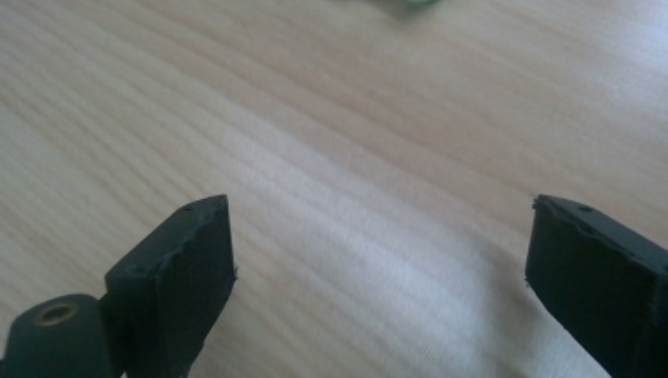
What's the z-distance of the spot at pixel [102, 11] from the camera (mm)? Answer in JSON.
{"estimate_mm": 184}

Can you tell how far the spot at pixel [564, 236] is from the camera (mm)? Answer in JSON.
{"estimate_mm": 77}

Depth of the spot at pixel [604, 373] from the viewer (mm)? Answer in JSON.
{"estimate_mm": 94}

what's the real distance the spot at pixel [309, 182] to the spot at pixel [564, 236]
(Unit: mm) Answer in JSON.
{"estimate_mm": 78}

